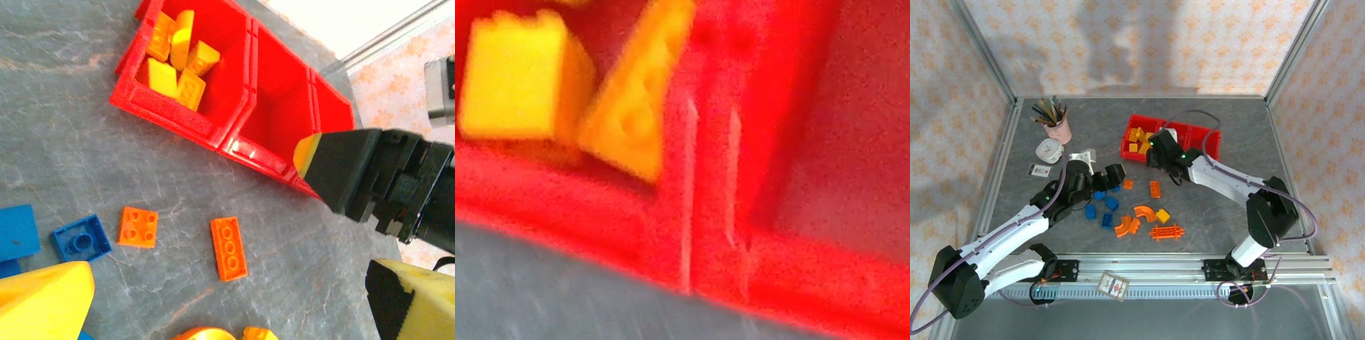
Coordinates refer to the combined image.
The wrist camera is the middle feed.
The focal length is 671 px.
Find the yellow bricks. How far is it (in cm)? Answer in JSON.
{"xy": [527, 74], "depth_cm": 21.4}
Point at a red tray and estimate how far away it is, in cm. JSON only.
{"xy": [700, 236], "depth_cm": 17.8}
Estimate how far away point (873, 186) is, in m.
0.220
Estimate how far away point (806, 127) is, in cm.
22.8
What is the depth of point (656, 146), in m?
0.219
